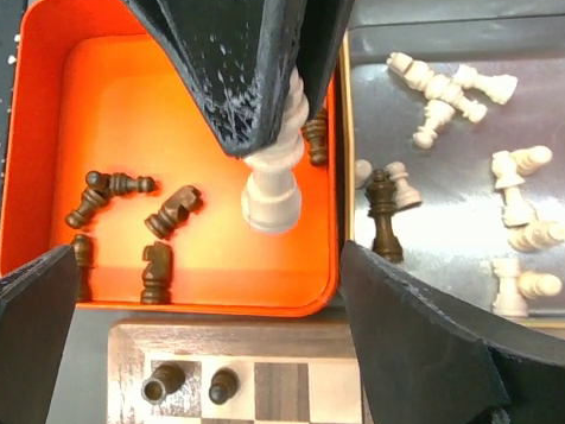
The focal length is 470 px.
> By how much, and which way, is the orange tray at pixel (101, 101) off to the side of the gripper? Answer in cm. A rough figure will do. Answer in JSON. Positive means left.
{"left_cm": 8}
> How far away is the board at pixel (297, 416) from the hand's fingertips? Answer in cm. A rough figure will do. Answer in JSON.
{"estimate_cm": 15}
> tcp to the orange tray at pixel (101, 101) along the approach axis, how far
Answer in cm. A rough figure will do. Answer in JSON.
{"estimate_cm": 18}
